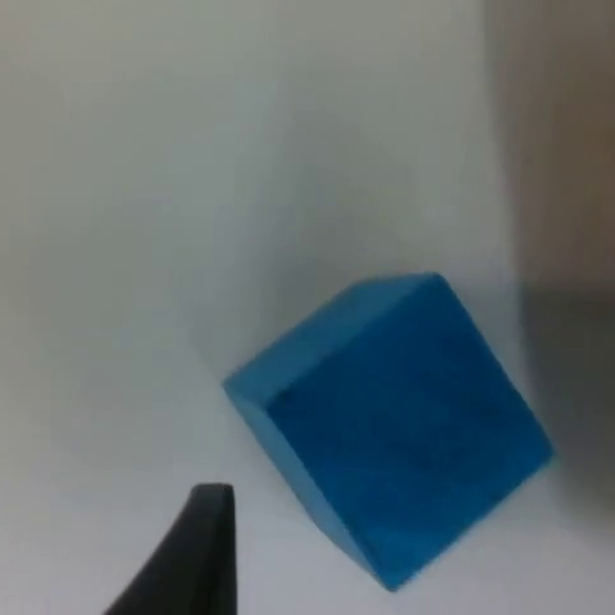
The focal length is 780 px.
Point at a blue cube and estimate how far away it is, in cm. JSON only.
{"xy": [396, 422], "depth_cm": 16.7}
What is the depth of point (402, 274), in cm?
22.0
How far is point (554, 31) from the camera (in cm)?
23.3
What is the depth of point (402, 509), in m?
0.17
